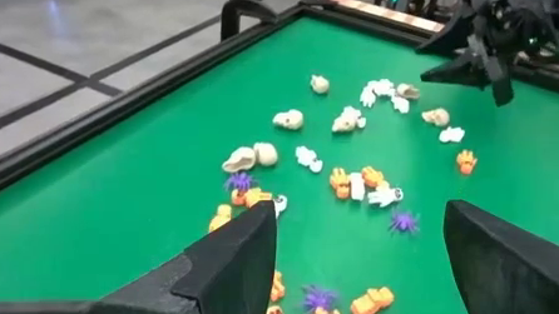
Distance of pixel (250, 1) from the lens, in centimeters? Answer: 70.5
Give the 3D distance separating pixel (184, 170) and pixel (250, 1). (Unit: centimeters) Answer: 40.0
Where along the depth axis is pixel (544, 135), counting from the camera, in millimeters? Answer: 513
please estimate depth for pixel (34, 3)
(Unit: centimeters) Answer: 261.6
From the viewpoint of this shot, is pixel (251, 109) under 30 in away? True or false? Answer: True
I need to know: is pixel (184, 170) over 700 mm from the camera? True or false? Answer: False
